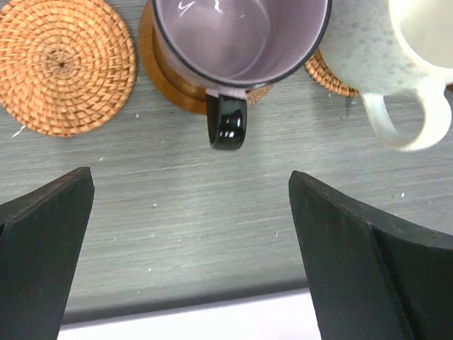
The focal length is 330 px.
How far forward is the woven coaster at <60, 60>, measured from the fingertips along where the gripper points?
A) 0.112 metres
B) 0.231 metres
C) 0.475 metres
A
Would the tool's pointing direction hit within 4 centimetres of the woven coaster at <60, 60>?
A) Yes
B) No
B
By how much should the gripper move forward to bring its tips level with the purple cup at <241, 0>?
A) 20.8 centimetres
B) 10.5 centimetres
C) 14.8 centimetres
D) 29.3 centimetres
C
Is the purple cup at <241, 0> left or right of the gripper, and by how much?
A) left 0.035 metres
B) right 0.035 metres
B
